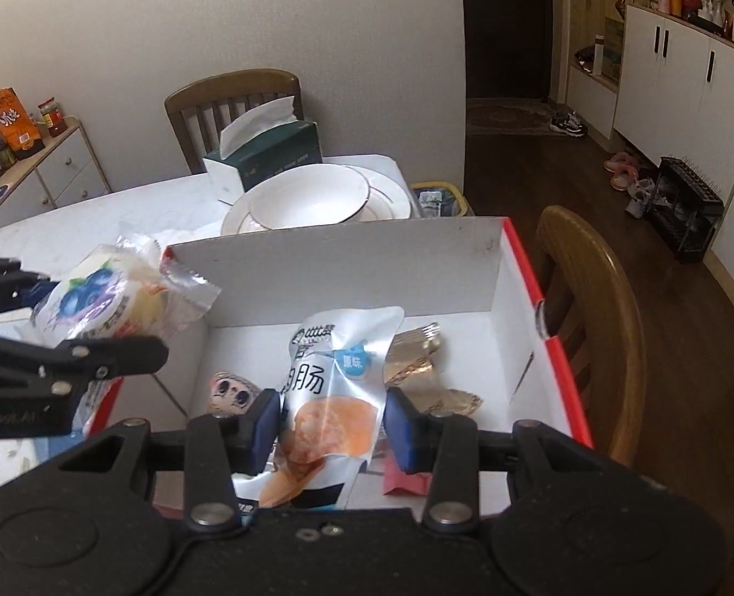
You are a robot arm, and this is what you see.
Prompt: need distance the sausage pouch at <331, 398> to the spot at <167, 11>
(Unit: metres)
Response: 1.251 metres.

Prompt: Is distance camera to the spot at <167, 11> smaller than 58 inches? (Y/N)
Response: Y.

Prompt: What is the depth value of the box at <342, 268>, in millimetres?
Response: 329 millimetres.

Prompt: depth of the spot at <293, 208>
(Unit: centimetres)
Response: 39.7 centimetres.

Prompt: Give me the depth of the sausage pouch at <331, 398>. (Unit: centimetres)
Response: 13.0 centimetres.

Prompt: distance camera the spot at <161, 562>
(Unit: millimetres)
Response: 40 millimetres.

